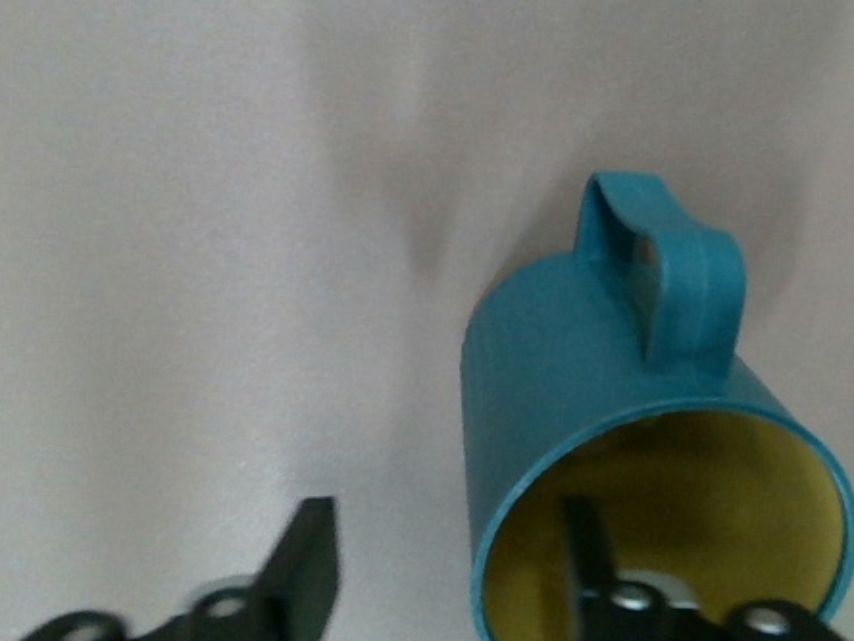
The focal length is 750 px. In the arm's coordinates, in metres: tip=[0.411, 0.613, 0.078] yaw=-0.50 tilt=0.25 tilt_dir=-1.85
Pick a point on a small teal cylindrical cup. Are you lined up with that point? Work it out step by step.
Small teal cylindrical cup: at (606, 387)
Spot straight below the gripper: (448, 370)
Gap right in the image ≈ 0.031 m
Gap up in the image ≈ 0.039 m, after correcting for the viewing angle (in raw pixels, the point is below the landing spot)
Image right, in the arm's axes = (cos(yaw), sin(yaw)) = (cos(-0.50), sin(-0.50)) = (0.878, -0.479)
Image up, in the arm's axes = (-sin(yaw), cos(yaw)) = (0.479, 0.878)
Move = gap right × image right + gap up × image up = 0.031 × (0.878, -0.479) + 0.039 × (0.479, 0.878) = (0.046, 0.019) m
Target = tip + move = (0.411, 0.613) + (0.046, 0.019) = (0.457, 0.632) m
Length of the move = √(0.046² + 0.019²) = 0.050 m
Lined up (within 0.02 m)? 0.050 ≥ 0.02, so no
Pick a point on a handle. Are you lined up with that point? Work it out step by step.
Handle: at (679, 268)
Spot straight below the gripper: (448, 370)
Gap right in the image ≈ 0.044 m
Gap up in the image ≈ 0.063 m
Image right, in the arm's axes = (cos(yaw), sin(yaw)) = (cos(-0.50), sin(-0.50)) = (0.878, -0.479)
Image up, in the arm's axes = (-sin(yaw), cos(yaw)) = (0.479, 0.878)
Move = gap right × image right + gap up × image up = 0.044 × (0.878, -0.479) + 0.063 × (0.479, 0.878) = (0.069, 0.034) m
Target = tip + move = (0.411, 0.613) + (0.069, 0.034) = (0.480, 0.647) m
Length of the move = √(0.069² + 0.034²) = 0.077 m
Lined up (within 0.02 m)? 0.077 ≥ 0.02, so no
